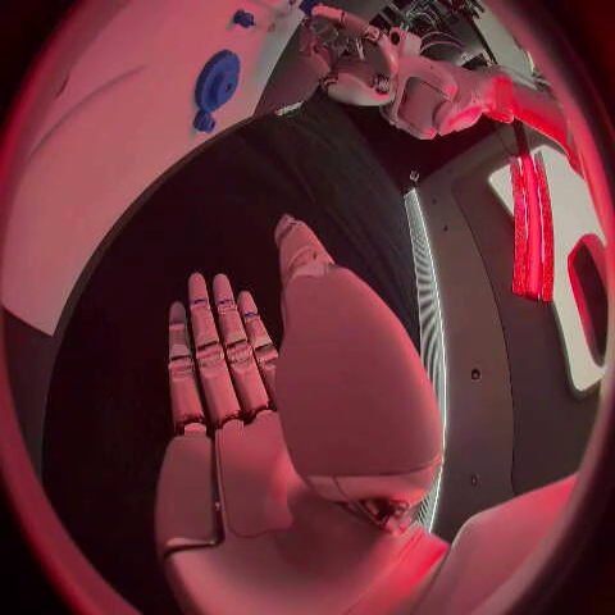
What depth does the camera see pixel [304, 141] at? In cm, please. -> Looks like 95.0 cm.
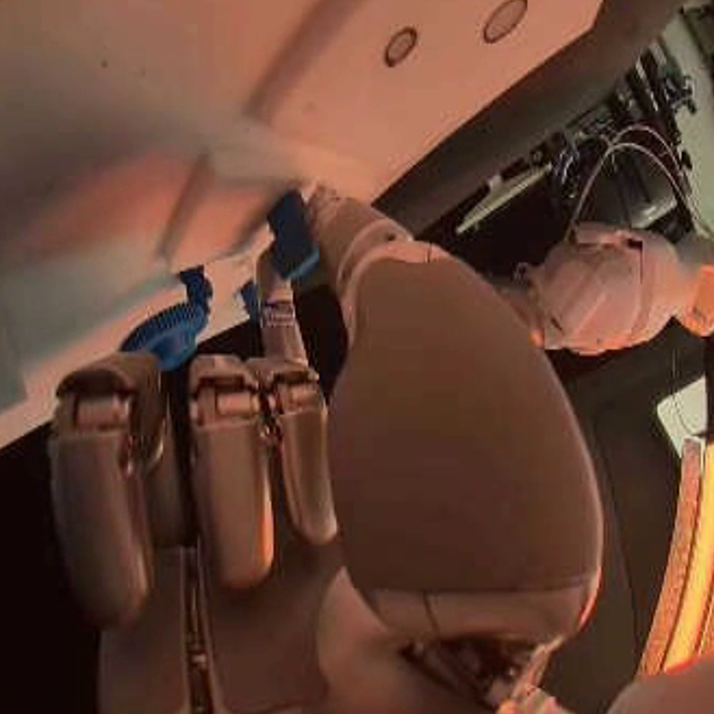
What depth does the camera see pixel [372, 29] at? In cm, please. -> Looks like 5.9 cm.
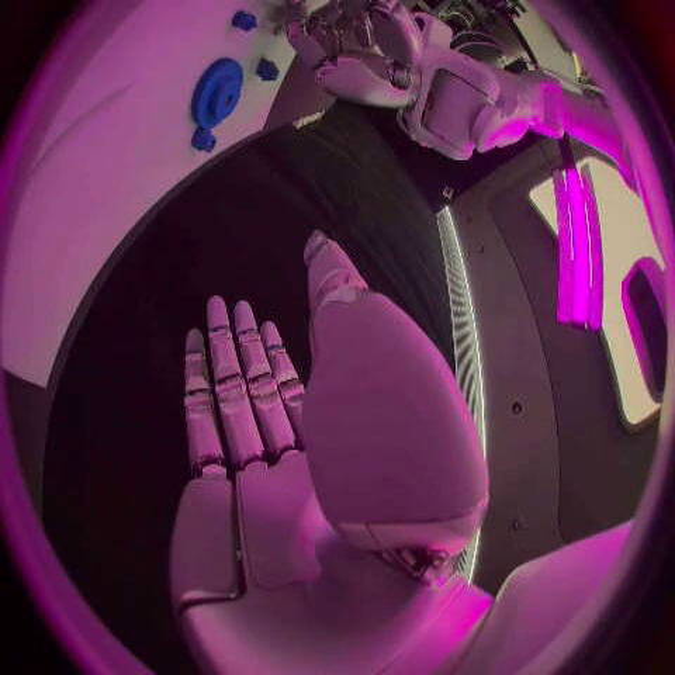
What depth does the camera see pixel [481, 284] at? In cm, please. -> Looks like 149.7 cm.
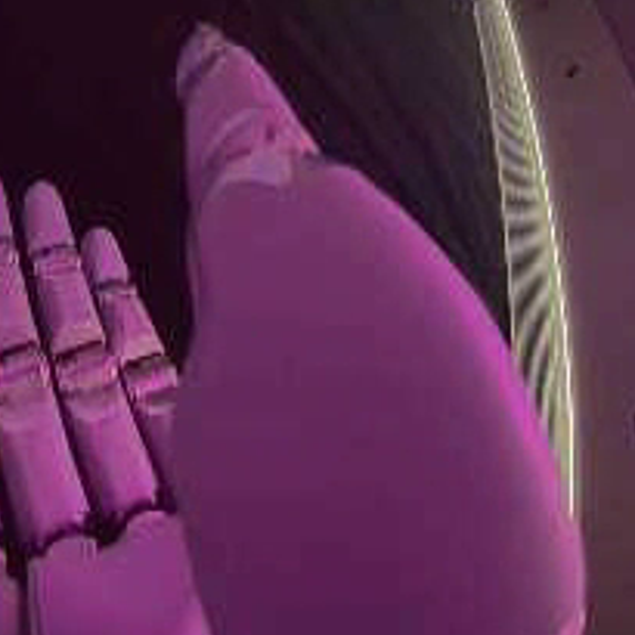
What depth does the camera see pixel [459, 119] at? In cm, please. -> Looks like 159.8 cm.
